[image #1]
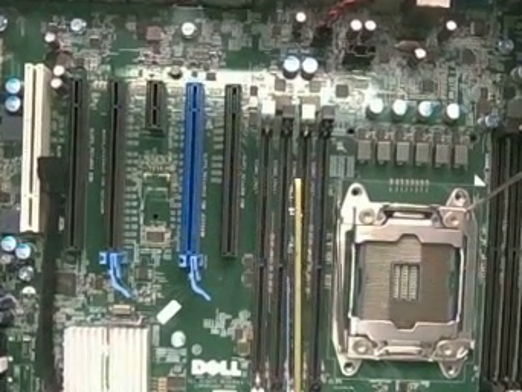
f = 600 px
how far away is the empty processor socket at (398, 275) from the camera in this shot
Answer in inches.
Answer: approximately 12.6 inches
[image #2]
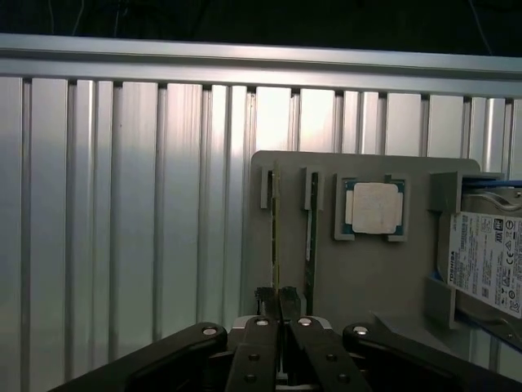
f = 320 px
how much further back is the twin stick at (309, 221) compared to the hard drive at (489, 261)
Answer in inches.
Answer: approximately 2.1 inches
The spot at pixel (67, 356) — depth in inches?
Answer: approximately 11.4 inches
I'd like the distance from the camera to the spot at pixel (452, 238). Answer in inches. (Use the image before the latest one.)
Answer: approximately 12.6 inches
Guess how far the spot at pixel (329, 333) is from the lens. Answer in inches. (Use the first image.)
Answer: approximately 12.6 inches
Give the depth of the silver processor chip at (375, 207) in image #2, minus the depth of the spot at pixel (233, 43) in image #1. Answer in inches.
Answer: -2.4 inches
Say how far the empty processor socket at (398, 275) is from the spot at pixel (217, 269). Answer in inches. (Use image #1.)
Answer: approximately 3.9 inches
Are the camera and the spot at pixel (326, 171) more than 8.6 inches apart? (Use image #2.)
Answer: yes
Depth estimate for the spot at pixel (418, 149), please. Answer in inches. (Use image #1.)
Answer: approximately 12.7 inches
